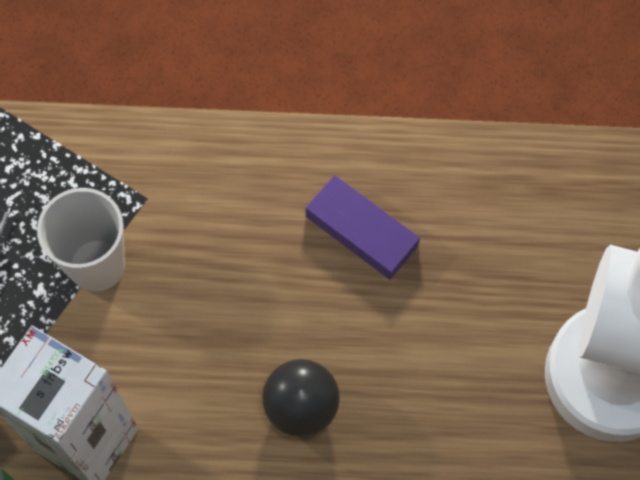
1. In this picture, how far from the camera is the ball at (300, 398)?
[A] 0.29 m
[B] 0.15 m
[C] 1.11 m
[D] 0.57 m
C
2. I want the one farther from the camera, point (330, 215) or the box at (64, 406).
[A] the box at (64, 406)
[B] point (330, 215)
B
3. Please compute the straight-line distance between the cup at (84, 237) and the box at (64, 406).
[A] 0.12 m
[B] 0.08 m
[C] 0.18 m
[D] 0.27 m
D
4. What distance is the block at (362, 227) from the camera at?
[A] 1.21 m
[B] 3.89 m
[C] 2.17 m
A
